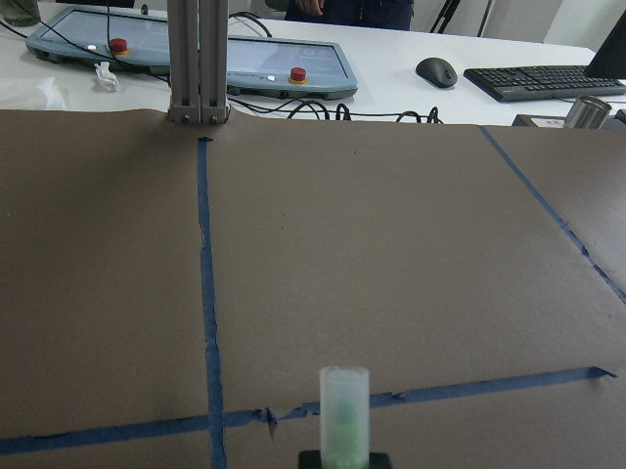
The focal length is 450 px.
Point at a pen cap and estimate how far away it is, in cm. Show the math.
Location: (344, 385)
Edge pixels: (320, 417), (368, 417)
Size in pixels = 368 - 320 = 48 px
Actual size ≈ 1.6 cm
Depth = focal length × actual size / size in pixels = 450 × 1.6 / 48 = 15.0 cm
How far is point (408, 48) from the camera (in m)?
1.176
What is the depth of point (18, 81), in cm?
75.2
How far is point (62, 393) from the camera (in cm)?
29.7
